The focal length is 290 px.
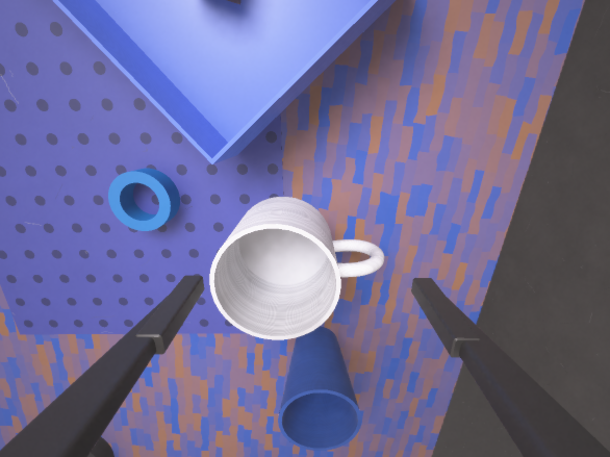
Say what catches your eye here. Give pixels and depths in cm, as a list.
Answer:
- cup (319, 410): 26.1 cm
- mug (283, 270): 27.1 cm

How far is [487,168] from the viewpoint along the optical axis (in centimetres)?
24.3

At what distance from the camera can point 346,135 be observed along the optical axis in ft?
0.77

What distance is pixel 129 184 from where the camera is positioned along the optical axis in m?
0.24

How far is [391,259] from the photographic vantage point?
0.892 ft

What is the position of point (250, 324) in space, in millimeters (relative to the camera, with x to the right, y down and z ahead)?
(-40, 70, 211)

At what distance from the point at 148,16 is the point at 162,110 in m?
0.10

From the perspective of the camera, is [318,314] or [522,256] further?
[522,256]

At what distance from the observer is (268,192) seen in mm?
250

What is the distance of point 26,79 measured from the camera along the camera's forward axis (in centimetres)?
22.3

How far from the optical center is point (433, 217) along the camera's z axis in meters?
0.26

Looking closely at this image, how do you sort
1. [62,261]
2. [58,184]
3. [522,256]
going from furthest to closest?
[522,256] → [62,261] → [58,184]

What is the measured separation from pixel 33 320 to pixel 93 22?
293 mm

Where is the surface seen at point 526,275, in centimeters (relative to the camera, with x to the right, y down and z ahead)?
(41.6, 8.8, 53.9)

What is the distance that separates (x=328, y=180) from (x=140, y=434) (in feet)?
1.24

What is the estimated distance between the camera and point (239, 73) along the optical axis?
0.22m

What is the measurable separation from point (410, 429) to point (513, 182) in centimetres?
30.1
